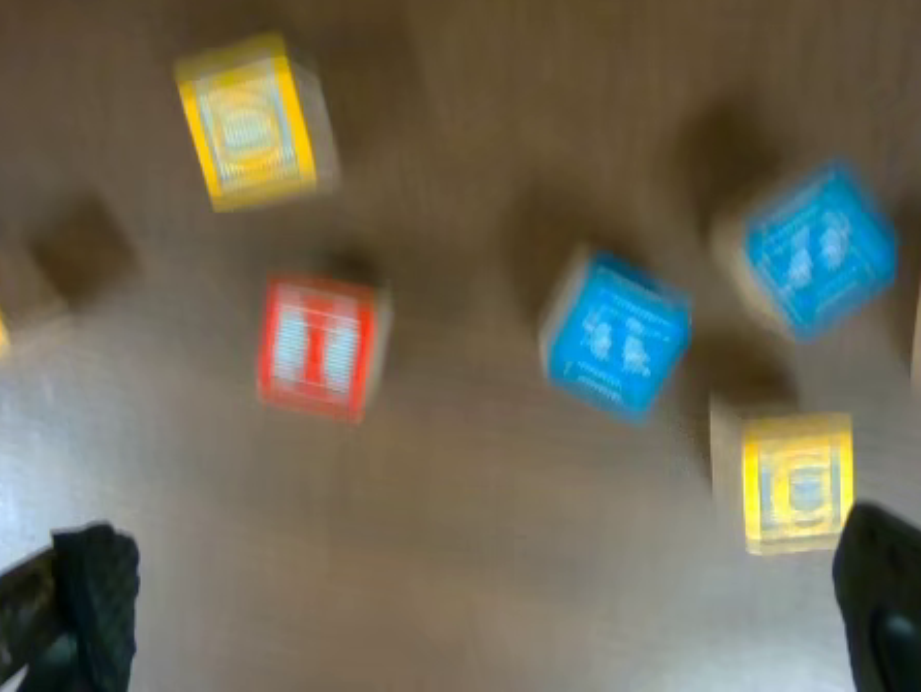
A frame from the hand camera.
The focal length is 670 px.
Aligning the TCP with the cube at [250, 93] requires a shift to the left.
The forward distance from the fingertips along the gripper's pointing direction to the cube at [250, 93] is 11.1 centimetres.
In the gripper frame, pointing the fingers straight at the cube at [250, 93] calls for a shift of 5.5 centimetres left and 4.9 centimetres up.
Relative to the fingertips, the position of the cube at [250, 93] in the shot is higher.
